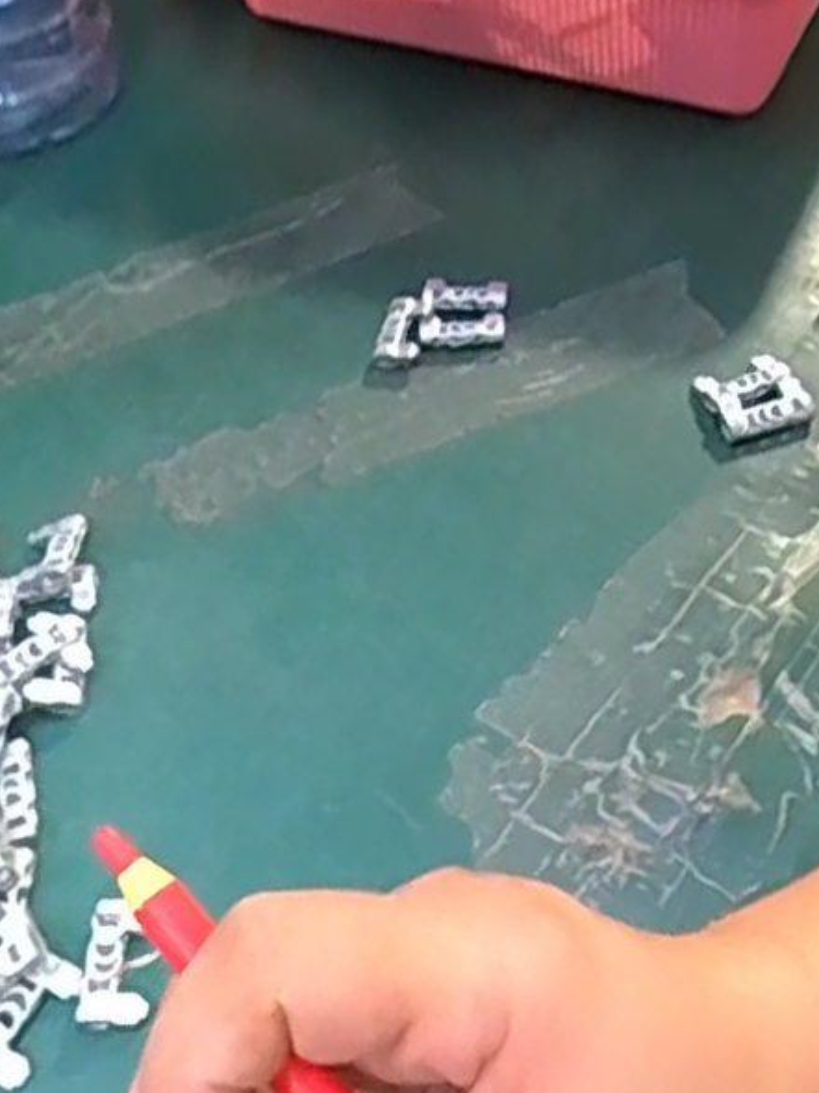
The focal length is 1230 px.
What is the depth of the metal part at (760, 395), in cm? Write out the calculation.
Opposite edges: (707, 417), (803, 384)
Actual size ≈ 3.3 cm
Size in the image = √((803 − 707)² + (417 − 384)²) = 102 px
Depth = focal length × actual size ÷ size in the image = 1230 × 3.3 ÷ 102 = 39.8 cm
